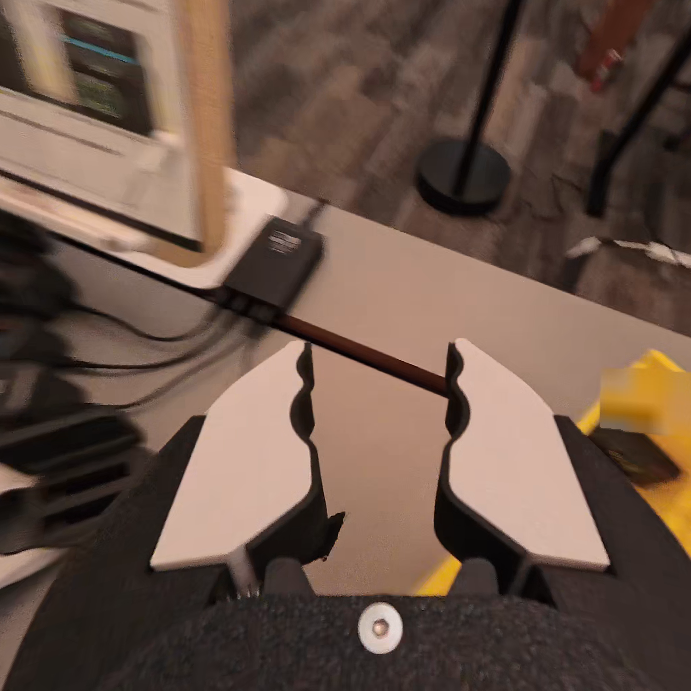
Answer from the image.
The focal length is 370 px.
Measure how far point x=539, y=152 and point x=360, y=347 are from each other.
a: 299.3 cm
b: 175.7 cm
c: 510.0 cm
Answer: b: 175.7 cm
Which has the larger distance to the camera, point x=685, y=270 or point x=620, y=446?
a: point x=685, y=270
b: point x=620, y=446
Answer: a: point x=685, y=270
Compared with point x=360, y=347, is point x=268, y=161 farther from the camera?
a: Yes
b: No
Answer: a: Yes
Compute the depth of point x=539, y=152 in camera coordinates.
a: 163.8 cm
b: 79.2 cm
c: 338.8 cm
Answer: a: 163.8 cm
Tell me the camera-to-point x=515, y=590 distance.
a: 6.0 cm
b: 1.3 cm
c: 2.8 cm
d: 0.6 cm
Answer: a: 6.0 cm
